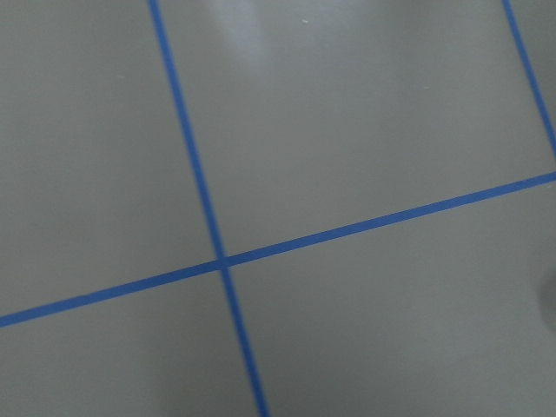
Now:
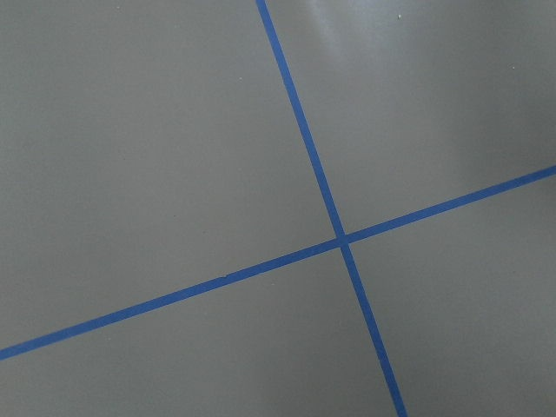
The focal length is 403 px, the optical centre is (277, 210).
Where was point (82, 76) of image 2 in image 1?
out of view
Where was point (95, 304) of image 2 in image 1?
out of view
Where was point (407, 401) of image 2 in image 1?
out of view
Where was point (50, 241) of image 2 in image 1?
out of view
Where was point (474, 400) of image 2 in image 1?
out of view
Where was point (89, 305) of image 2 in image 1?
out of view
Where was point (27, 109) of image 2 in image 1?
out of view
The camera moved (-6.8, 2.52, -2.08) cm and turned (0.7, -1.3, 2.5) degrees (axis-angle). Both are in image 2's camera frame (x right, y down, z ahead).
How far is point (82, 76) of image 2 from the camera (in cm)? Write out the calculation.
Same point in image 1: out of view, so can't triangulate
Estimated depth ≈ 44.1 cm
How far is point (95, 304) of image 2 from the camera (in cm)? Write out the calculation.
Same point in image 1: out of view, so can't triangulate
Estimated depth ≈ 41.7 cm
